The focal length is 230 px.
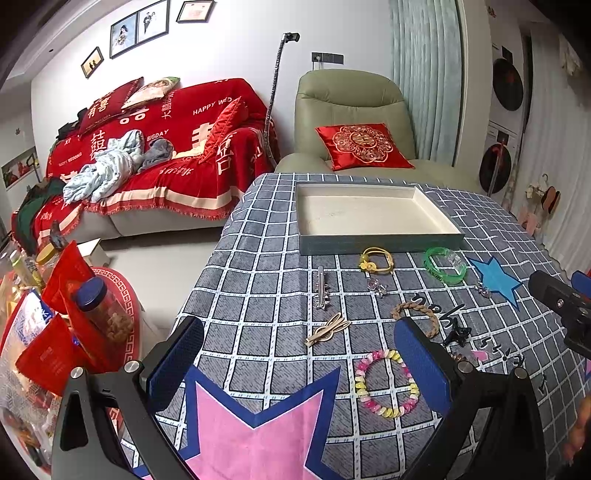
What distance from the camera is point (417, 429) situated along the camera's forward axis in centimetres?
13.6

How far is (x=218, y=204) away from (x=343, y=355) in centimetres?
94.3

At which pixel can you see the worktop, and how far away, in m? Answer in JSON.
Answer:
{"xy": [259, 295], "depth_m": 0.278}

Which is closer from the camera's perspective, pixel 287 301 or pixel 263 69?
pixel 287 301

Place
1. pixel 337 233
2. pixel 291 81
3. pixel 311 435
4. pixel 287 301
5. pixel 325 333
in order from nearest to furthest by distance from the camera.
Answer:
1. pixel 311 435
2. pixel 325 333
3. pixel 287 301
4. pixel 337 233
5. pixel 291 81

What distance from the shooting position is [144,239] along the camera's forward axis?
134.0 centimetres

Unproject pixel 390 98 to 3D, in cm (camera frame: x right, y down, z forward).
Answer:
(60.9, -101.6, 115.6)

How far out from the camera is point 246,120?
46.18 inches

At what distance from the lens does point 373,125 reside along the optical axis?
3.653 feet

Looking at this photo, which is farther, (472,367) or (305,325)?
(305,325)

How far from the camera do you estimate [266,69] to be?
52.81 inches

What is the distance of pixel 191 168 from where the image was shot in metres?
1.01

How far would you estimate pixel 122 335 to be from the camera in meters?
0.40

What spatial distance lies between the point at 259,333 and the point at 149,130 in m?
1.79

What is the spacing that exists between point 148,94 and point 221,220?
1.24 meters

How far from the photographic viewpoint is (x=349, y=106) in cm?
117.5

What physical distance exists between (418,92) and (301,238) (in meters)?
1.55

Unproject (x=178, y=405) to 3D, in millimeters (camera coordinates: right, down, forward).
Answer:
(-115, 147, 159)
